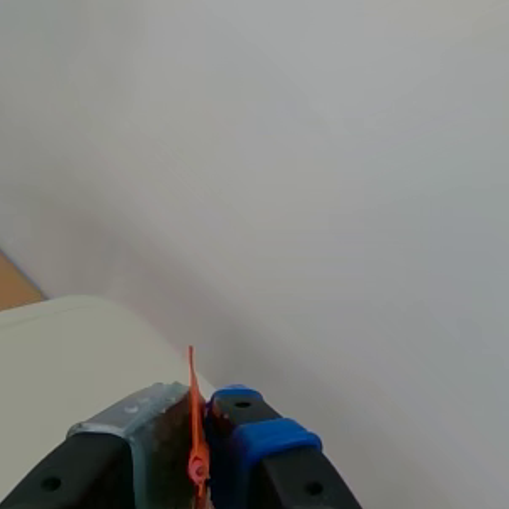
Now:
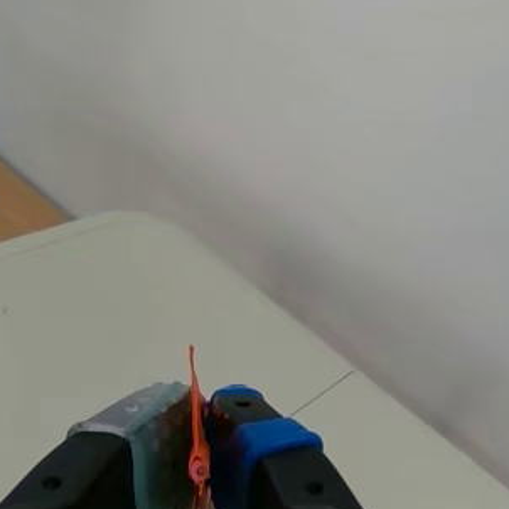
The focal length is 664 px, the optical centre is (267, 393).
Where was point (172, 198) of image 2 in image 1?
[134, 279]
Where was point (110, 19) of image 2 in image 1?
[92, 111]
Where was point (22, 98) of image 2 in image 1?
out of view
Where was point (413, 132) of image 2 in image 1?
[362, 253]
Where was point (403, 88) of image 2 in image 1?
[356, 215]
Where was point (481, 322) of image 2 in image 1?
[411, 428]
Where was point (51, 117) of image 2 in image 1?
[23, 188]
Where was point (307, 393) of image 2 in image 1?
hidden
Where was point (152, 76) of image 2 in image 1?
[126, 168]
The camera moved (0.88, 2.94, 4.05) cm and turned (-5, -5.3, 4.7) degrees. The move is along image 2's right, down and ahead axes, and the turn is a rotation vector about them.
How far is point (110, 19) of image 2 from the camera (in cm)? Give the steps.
In image 1: (92, 111)
Lens distortion: too large to triangulate
Estimated depth ≈ 73.5 cm
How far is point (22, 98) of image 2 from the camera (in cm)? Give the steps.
In image 1: out of view, so can't triangulate
Estimated depth ≈ 89.4 cm
